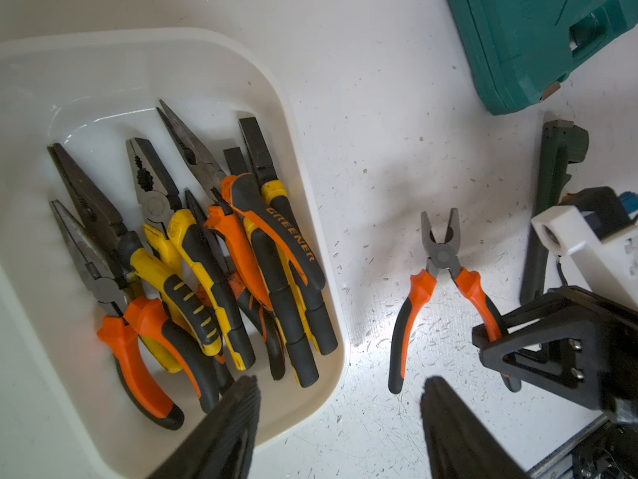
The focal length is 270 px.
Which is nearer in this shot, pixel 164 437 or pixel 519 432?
pixel 164 437

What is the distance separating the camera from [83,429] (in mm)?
160

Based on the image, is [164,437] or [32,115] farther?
[164,437]

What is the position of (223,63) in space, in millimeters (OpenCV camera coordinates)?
(-58, -102, 170)

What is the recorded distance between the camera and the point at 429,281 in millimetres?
230

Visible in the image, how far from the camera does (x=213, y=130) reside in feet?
0.707

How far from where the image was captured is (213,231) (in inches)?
8.19

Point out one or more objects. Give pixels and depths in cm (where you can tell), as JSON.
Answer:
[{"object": "white storage box", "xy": [85, 62], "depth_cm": 15.3}, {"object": "dark pipe wrench", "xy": [548, 199]}, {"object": "teal tool case", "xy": [540, 49], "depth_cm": 22.7}]

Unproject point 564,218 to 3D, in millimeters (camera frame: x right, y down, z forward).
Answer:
(176, -14, 175)

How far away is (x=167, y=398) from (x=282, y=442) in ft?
0.401

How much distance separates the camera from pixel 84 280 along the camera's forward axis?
0.608ft

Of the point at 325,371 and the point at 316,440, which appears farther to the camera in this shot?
the point at 316,440

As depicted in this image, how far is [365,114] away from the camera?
24.7cm

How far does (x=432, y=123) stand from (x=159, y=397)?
32.5cm

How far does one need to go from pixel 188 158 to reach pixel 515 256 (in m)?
0.370

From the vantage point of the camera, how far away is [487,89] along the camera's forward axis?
10.18 inches

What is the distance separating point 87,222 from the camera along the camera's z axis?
7.57 inches

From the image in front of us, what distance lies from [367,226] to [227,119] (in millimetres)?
149
